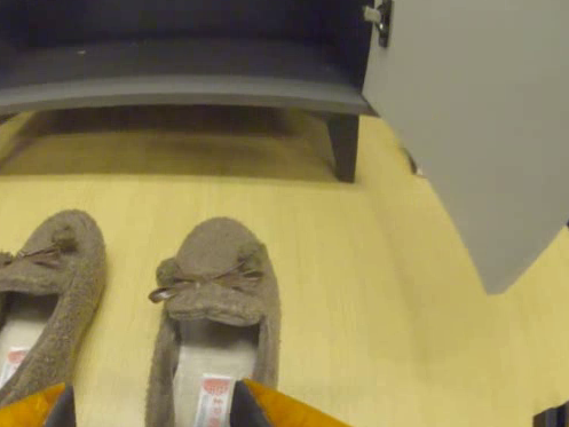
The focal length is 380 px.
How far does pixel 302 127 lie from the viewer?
567mm

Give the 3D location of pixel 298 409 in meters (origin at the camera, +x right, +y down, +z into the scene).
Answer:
(0.011, 0.079, 0.118)

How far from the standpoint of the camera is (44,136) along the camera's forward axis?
1.546ft

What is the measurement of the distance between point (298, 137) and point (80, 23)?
0.424 m

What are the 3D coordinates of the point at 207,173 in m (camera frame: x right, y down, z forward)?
(-0.093, -0.057, 0.445)

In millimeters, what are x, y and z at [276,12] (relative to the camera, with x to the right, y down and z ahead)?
(24, -377, 535)

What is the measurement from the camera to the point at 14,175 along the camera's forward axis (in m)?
0.392

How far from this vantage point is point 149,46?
18.71 inches

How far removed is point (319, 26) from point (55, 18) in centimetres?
45.0

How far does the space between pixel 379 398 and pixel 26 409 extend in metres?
0.263

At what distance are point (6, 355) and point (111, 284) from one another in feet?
0.410

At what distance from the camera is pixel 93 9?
47.4cm

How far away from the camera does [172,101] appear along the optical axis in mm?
346

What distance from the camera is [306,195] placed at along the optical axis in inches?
17.28

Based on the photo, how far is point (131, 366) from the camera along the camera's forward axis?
0.794 ft

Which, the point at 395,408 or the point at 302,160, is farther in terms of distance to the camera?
the point at 302,160

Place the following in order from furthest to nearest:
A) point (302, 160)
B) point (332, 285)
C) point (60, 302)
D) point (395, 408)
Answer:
point (302, 160)
point (332, 285)
point (395, 408)
point (60, 302)

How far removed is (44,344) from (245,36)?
57.6 centimetres

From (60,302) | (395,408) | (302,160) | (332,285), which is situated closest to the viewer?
(60,302)

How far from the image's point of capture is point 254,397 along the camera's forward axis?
12.6cm

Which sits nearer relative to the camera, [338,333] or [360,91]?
[338,333]

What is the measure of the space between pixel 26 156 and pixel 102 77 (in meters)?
0.197

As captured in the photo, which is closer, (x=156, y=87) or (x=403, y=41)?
(x=403, y=41)
